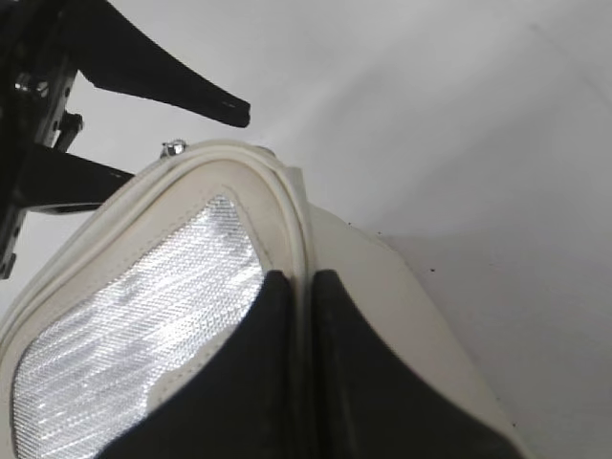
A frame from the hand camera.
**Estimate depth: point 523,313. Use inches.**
Approximately 7.9 inches

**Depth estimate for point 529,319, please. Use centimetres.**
Approximately 19.9 centimetres

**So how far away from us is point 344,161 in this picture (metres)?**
Approximately 0.269 metres

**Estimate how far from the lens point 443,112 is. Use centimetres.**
Approximately 24.7 centimetres

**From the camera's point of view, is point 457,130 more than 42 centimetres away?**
Nope

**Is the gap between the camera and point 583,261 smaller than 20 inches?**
Yep

